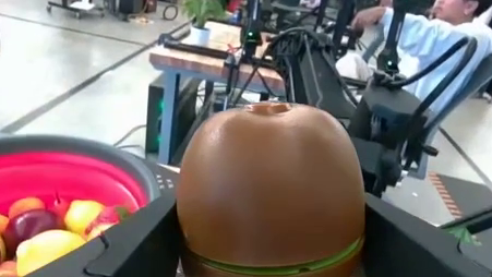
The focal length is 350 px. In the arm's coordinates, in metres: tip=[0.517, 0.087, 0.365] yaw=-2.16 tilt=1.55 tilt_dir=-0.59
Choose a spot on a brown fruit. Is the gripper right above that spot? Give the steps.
Brown fruit: at (271, 188)
Spot straight below the gripper: (270, 215)
Error right in the picture: about -0.006 m
Error up in the picture: about -0.025 m (measured in the arm's xy plane; from this camera angle, the point appears above the landing spot)
Picture right, in the arm's axes = (cos(yaw), sin(yaw)) = (cos(-2.16), sin(-2.16)) = (-0.556, -0.831)
Picture up, in the arm's axes = (-sin(yaw), cos(yaw)) = (0.831, -0.556)
Move = error right * picture right + error up * picture up = -0.006 * (-0.556, -0.831) + (-0.025) * (0.831, -0.556) = (-0.017, 0.019) m
Target = tip + move = (0.517, 0.087) + (-0.017, 0.019) = (0.500, 0.106) m
Length of the move = sqrt((-0.017)^2 + 0.019^2) = 0.025 m
Lined up (within 0.02 m)? 0.025 >= 0.02, so no
